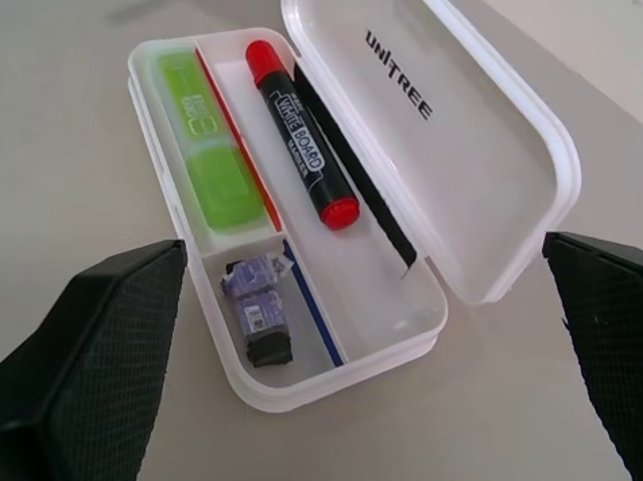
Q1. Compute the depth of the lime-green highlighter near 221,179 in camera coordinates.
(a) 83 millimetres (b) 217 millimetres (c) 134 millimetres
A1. (b) 217 millimetres

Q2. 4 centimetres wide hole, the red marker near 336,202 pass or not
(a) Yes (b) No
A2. (a) Yes

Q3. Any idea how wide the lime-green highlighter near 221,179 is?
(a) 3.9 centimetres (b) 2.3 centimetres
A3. (b) 2.3 centimetres

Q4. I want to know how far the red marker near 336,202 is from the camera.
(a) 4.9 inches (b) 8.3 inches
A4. (b) 8.3 inches

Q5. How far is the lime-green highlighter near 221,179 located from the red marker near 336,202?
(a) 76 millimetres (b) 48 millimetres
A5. (b) 48 millimetres

